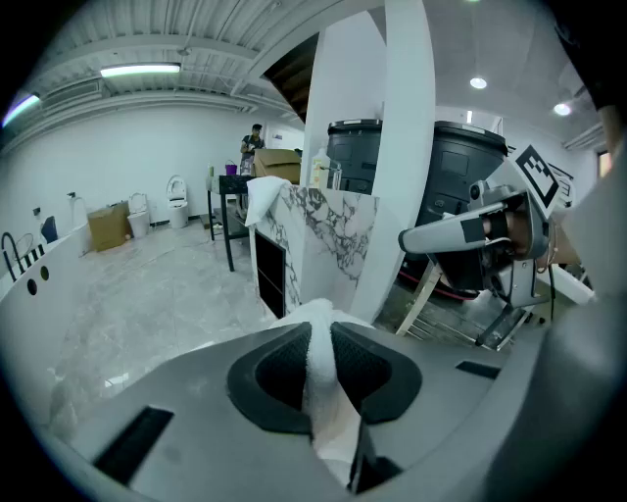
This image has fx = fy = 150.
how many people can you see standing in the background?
there's one person standing in the background.

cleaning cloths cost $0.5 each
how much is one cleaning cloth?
$0.5

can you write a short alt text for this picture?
a gripper holds a white cloth in a bright room with toilets along the far wall and a marble-patterned unit in the middle.

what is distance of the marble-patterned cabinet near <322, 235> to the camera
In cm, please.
46.6 cm

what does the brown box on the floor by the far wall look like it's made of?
cardboard

